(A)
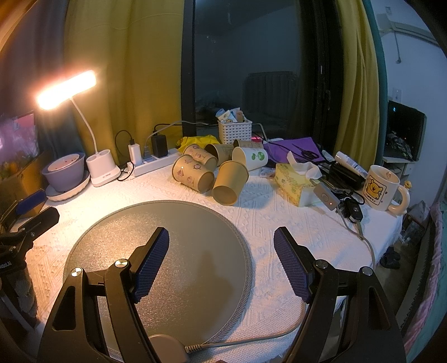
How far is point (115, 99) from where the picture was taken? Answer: Roughly 41.0 cm from the viewpoint.
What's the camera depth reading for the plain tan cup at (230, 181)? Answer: The camera is 33.2 cm from the plain tan cup at (230, 181).
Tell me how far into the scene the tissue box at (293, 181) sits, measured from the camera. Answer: Estimated at 34.9 cm.
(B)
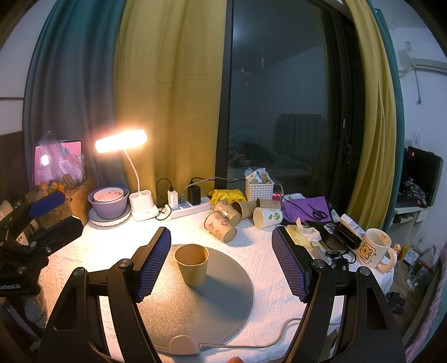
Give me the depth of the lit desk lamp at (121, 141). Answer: 41.4 cm or so.
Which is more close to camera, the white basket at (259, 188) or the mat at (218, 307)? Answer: That would be the mat.
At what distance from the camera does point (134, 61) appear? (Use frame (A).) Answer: Roughly 36.6 cm.
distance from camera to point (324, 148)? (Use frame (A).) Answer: Its depth is about 96.1 cm.
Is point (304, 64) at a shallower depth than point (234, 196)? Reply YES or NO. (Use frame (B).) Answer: NO
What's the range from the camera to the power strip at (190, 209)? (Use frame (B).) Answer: Depth: 63.5 cm.
